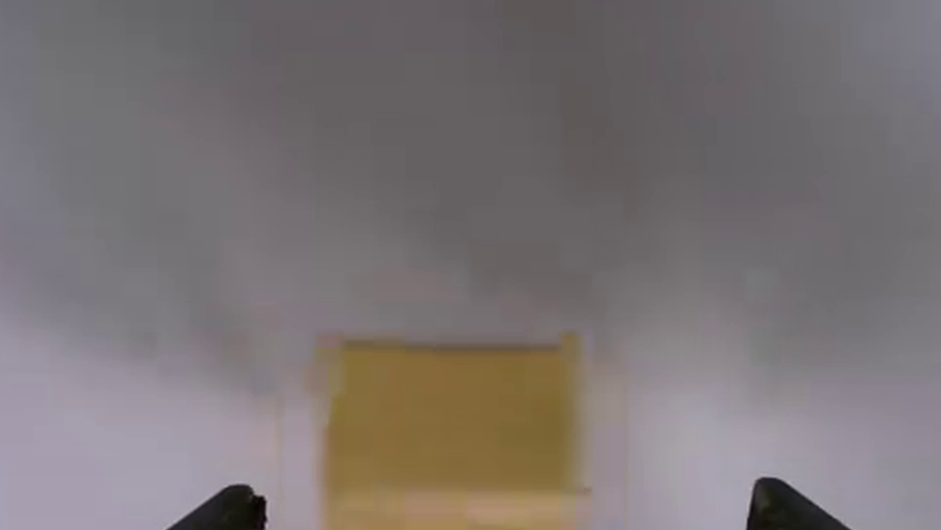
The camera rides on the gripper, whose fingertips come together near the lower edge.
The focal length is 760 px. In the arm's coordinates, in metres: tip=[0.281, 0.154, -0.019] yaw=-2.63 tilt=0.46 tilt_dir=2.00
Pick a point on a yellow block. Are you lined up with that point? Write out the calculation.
Yellow block: at (449, 426)
Going straight down, the gripper lands at: (506, 523)
Gap right in the picture ≈ -0.008 m
Gap up in the picture ≈ 0.008 m
Picture right, in the arm's axes = (cos(yaw), sin(yaw)) = (cos(-2.63), sin(-2.63)) = (-0.872, -0.490)
Picture up, in the arm's axes = (-sin(yaw), cos(yaw)) = (0.490, -0.872)
Move = gap right × picture right + gap up × picture up = -0.008 × (-0.872, -0.490) + 0.008 × (0.490, -0.872) = (0.011, -0.003) m
Target = tip + move = (0.281, 0.154) + (0.011, -0.003) = (0.292, 0.151) m
Length of the move = √(0.011² + (-0.003)²) = 0.011 m
Lined up (within 0.02 m)? 0.011 < 0.02, so yes
